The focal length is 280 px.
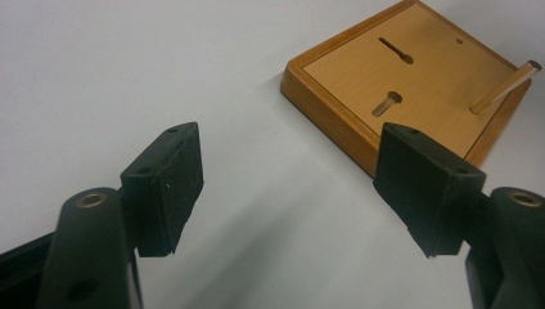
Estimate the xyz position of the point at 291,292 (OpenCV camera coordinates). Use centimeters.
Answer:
(0.8, 6.2, 12.5)

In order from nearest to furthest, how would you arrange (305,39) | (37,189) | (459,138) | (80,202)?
(80,202), (37,189), (459,138), (305,39)

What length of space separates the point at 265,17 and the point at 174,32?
7.7cm

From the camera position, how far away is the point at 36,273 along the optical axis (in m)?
0.06

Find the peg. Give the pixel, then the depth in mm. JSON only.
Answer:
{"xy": [504, 88], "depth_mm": 172}

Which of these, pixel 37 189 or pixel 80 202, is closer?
pixel 80 202

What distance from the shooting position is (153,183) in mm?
71

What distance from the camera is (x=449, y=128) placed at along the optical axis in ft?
0.57

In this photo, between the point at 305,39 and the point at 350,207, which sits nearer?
the point at 350,207

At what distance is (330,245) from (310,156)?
0.172 feet

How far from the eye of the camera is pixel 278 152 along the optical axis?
0.537 ft

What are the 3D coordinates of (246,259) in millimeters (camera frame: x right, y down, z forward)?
(-12, 48, 129)

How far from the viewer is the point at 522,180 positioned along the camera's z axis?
0.20 metres

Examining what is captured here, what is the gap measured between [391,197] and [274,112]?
0.10m

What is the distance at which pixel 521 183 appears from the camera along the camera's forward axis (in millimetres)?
193

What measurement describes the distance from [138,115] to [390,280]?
6.28 inches

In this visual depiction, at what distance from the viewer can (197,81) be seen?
179 millimetres

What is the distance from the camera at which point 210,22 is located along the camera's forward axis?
0.21 meters
